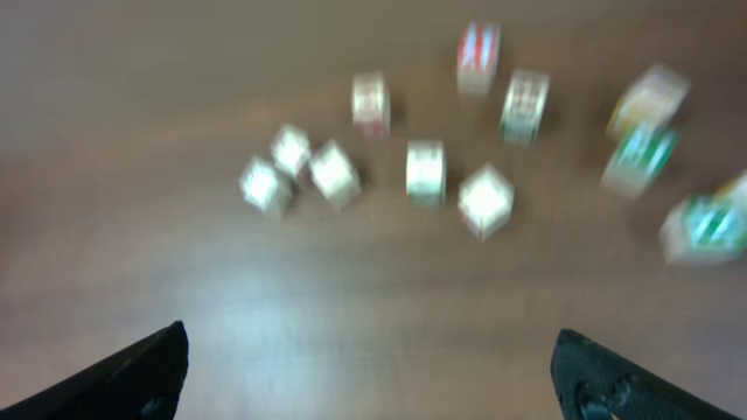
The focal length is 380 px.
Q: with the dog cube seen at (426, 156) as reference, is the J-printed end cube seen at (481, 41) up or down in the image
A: up
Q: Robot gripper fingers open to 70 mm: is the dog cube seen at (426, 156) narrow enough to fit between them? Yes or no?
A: yes
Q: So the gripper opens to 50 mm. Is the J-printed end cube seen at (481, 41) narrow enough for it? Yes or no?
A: yes
